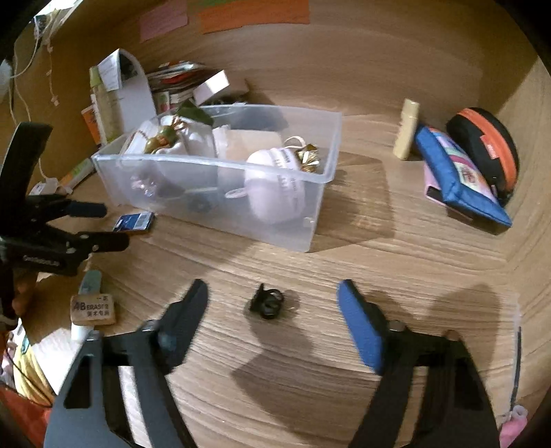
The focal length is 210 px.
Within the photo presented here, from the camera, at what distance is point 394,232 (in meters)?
0.181

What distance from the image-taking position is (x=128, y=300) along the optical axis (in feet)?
0.450

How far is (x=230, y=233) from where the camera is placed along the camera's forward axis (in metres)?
0.187

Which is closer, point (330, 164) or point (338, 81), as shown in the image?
point (330, 164)

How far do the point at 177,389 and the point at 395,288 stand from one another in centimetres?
16.9

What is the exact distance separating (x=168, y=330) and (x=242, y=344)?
2.70 inches

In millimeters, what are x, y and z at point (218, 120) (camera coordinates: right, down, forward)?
(-75, -155, 267)

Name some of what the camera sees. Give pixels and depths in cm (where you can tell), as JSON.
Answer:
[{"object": "boxed eraser", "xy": [92, 308]}, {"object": "cream tube", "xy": [406, 129], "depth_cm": 24.8}, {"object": "orange-black pouch", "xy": [489, 145]}, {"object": "small black clip", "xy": [267, 303], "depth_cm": 13.0}, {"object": "clear plastic bin", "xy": [306, 210]}, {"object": "barcode", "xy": [134, 221], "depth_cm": 19.2}]

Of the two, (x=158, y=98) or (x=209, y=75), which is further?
(x=209, y=75)

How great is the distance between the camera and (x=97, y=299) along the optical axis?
4.59 inches

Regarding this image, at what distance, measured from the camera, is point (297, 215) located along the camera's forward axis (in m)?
0.143

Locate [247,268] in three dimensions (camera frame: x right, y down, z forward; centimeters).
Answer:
(-1.9, 3.0, 16.0)

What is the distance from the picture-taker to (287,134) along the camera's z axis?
0.256 meters

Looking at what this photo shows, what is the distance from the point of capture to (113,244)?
0.151 meters

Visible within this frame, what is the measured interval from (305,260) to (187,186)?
0.110 metres

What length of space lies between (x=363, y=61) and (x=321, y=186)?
296mm

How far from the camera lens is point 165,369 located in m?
0.054

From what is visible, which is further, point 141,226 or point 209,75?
point 209,75
